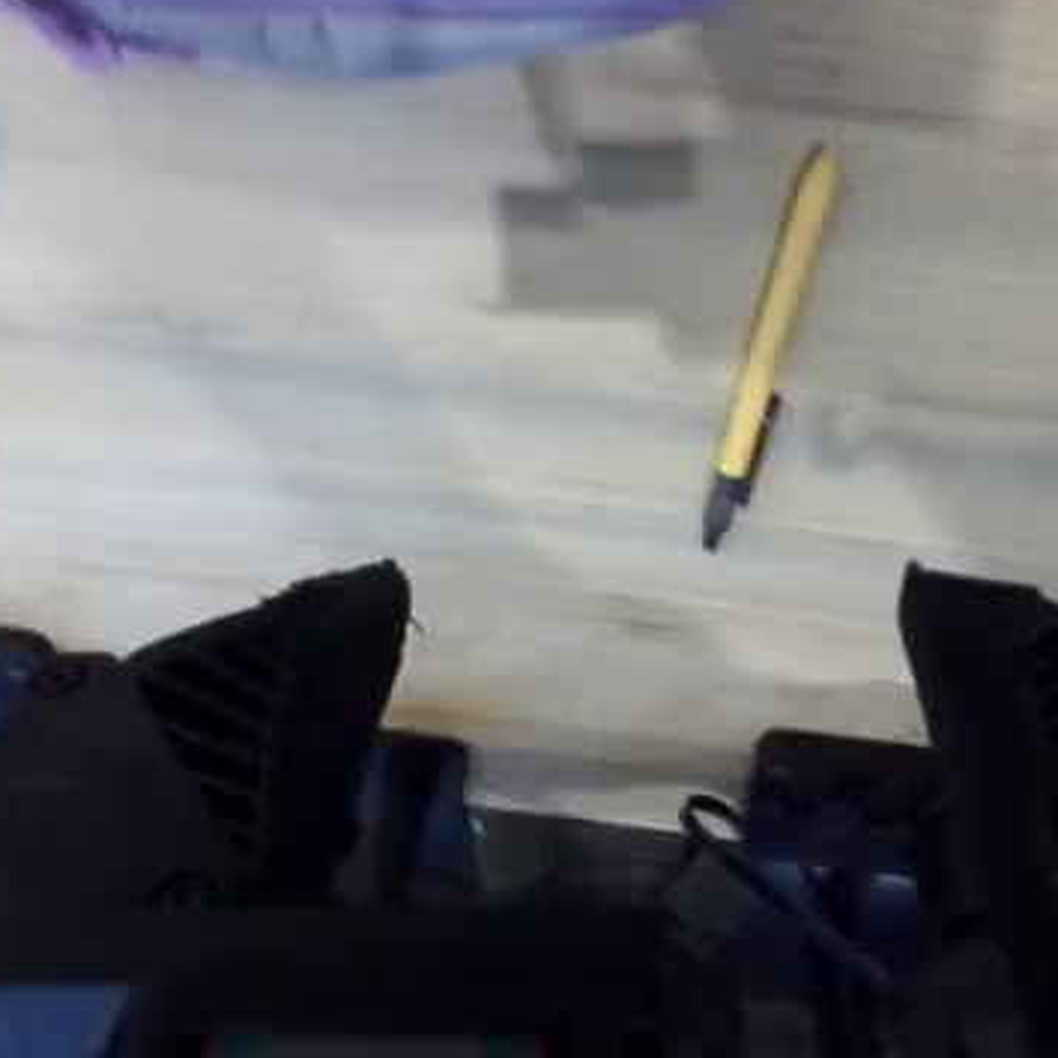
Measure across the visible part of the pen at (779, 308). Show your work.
Real size: about 14.9 cm
Endpoints: (715, 549), (824, 145)
Size in pixels = sqrt((824 - 715)^2 + (549 - 145)^2) = 418 px
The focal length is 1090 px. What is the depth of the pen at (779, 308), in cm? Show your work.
Depth = focal length * real size / size in pixels = 1090 * 14.9 / 418 = 38.9 cm
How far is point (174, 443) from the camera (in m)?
0.399
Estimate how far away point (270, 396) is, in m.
0.387
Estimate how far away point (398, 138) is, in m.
0.336
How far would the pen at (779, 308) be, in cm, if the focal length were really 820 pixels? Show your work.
Depth = focal length * real size / size in pixels = 820 * 14.9 / 418 = 29.2 cm
